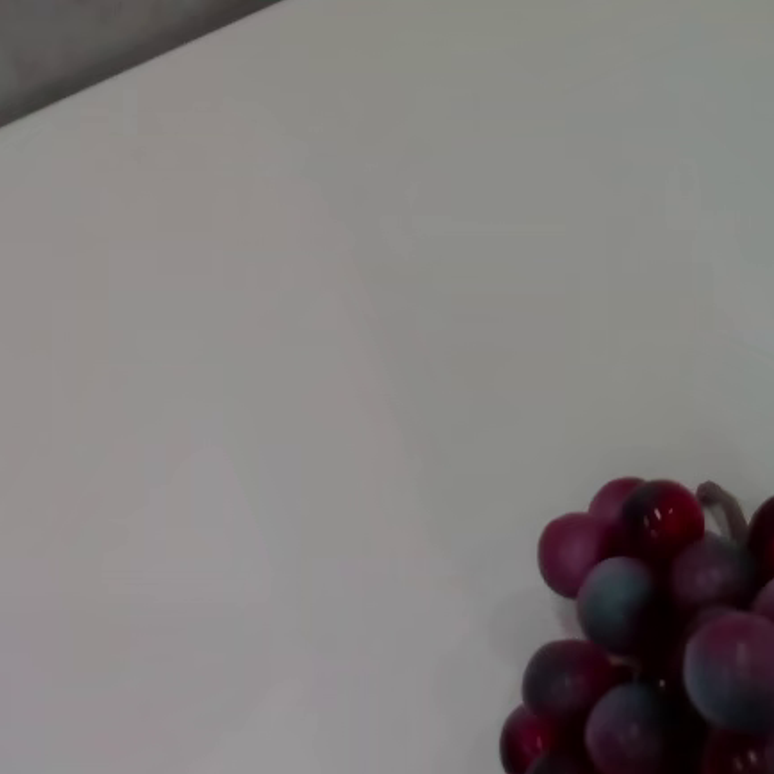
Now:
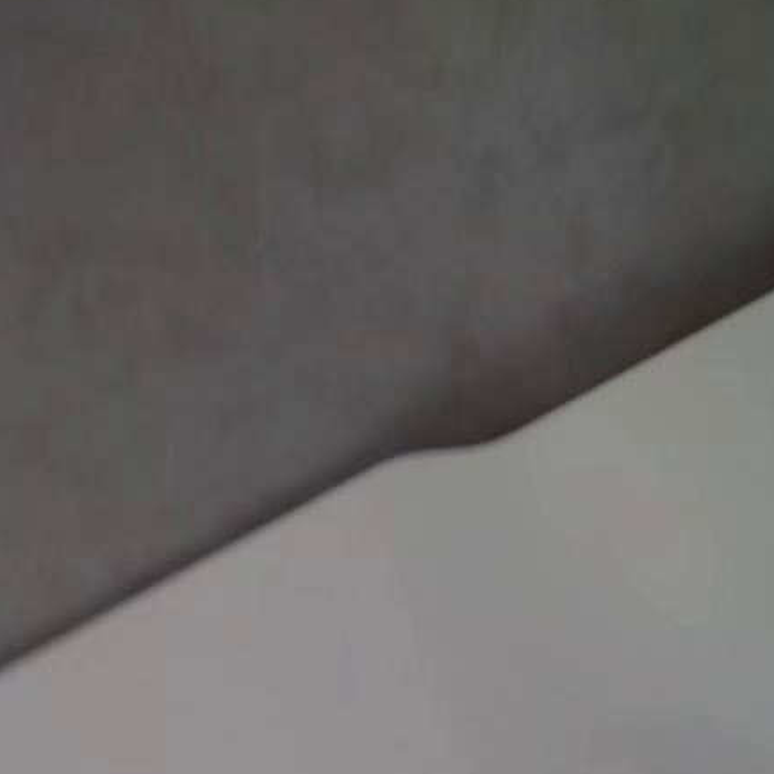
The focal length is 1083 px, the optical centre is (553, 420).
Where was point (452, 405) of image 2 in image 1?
out of view
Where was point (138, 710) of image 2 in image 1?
[53, 237]
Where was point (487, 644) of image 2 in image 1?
[495, 181]
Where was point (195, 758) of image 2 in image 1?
[123, 292]
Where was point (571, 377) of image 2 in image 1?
out of view
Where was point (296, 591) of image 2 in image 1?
[254, 112]
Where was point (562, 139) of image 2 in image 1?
out of view
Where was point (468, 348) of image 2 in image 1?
out of view
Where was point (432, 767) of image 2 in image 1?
[420, 314]
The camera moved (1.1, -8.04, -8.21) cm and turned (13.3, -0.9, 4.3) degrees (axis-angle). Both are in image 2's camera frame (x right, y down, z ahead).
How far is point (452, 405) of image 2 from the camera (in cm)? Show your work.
Same point in image 1: out of view, so can't triangulate
Depth ≈ 50.8 cm
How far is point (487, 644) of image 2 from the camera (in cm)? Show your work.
Same point in image 1: (495, 181)
Lens distortion: small
With the camera's turn undone = (495, 181) rotated by (-13.3, 0.9, -4.3) degrees = (505, 440)
Disparity in y = 440 − 644 = -204 px
Pixels from centre = 440 − 420 = 20 px
Depth = (focal length × move down − pixels from centre × move ahead) / disparity = (1083 × (-8.04) − 20 × (-8.21)) / (-204) = (-8707.32 − (-164.2)) / (-204) = -8543.12 / (-204) = 41.9 cm
